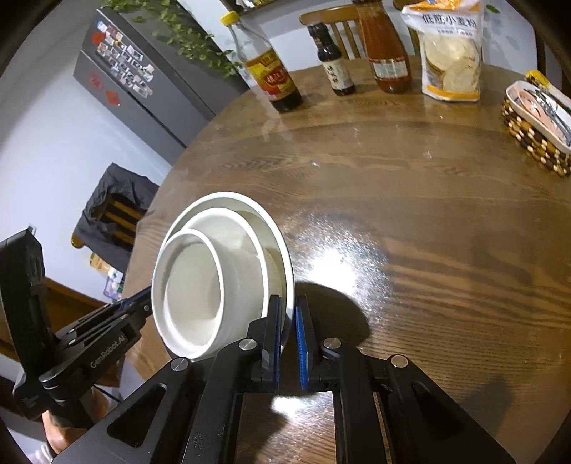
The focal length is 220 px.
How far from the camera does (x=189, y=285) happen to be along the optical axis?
0.161 metres

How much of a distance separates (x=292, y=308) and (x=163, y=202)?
0.482 meters

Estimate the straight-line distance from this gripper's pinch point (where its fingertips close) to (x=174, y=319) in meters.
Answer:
0.088

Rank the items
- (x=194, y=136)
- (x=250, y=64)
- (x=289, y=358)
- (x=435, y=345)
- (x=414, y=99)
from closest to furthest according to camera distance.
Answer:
(x=435, y=345)
(x=289, y=358)
(x=414, y=99)
(x=250, y=64)
(x=194, y=136)

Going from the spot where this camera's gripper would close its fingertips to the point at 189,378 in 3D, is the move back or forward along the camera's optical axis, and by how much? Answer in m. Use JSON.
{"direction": "back", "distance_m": 0.069}

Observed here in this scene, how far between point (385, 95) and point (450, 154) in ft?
0.594

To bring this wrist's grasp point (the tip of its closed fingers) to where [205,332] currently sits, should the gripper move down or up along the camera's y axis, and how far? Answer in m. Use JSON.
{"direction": "down", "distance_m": 0.030}

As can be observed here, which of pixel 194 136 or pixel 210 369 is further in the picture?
pixel 194 136

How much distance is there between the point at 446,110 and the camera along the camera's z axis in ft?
0.723

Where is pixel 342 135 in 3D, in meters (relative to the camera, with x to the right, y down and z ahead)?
(0.087, -0.159, 0.288)

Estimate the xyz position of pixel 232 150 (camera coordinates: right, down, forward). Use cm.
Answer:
(-10.5, -19.2, 41.5)

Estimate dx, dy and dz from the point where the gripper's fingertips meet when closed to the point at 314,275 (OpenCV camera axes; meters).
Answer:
(0.030, -0.005, 0.089)

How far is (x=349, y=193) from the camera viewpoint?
0.241m

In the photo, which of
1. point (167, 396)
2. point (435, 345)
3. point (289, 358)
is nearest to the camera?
point (167, 396)

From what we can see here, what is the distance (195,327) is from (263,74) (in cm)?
40.4

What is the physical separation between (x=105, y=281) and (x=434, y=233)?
2030 millimetres

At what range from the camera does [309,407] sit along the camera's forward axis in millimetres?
159

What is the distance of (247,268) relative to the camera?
0.401 ft

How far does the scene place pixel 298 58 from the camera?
3.438 feet

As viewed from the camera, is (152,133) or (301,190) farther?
(152,133)

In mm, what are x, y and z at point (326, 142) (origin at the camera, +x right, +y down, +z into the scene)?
(63, -150, 298)

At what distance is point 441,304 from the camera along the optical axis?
0.148 meters

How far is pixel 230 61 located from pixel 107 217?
3.872ft

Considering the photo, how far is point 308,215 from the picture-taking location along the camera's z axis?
0.834 ft

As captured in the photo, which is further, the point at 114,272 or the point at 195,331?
the point at 114,272

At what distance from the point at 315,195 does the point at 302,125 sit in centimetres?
16.9

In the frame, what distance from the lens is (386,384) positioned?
0.061 metres
